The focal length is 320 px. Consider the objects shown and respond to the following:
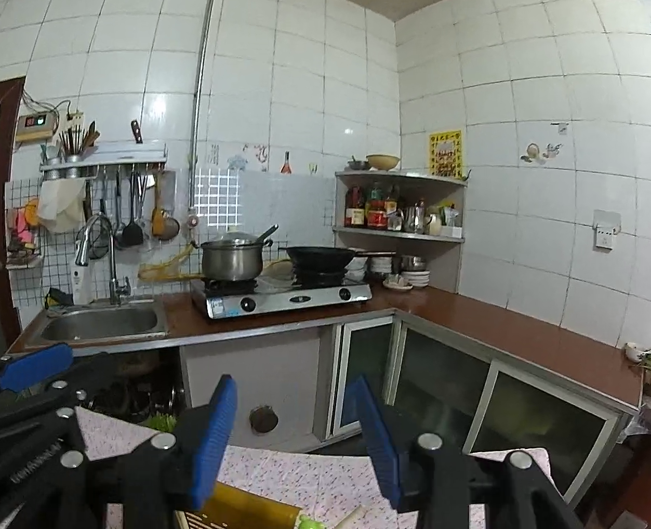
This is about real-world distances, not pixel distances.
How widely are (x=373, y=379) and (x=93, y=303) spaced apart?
134.1 centimetres

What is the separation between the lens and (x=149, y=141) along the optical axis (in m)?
1.24

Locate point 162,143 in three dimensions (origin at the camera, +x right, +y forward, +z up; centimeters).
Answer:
(-73.6, 127.1, 58.5)

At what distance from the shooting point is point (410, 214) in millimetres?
1691

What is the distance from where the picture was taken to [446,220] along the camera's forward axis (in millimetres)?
1686

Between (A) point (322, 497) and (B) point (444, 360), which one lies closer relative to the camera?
(A) point (322, 497)

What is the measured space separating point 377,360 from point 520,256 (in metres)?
0.90

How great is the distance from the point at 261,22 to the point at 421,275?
175.1cm

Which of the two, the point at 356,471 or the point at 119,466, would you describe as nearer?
the point at 119,466

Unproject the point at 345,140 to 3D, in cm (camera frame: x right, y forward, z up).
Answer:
(12.9, 182.6, 74.7)

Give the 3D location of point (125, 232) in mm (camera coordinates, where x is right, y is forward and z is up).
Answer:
(-804, 1117, 151)

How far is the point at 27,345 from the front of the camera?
0.65 metres

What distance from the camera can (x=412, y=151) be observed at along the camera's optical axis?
1.98 meters

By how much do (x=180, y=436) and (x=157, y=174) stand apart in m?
1.43

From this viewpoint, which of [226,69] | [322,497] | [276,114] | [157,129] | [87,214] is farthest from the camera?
[276,114]

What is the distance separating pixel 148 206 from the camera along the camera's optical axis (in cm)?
124.6

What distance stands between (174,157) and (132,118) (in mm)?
295

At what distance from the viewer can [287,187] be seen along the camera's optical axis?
1.67 meters

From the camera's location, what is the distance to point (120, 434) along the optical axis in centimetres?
42.8

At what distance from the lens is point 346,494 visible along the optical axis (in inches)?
15.06

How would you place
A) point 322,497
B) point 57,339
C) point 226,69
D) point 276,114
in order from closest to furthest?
point 322,497 → point 57,339 → point 226,69 → point 276,114

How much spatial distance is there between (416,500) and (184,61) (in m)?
1.76

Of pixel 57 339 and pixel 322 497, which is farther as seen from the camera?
pixel 57 339
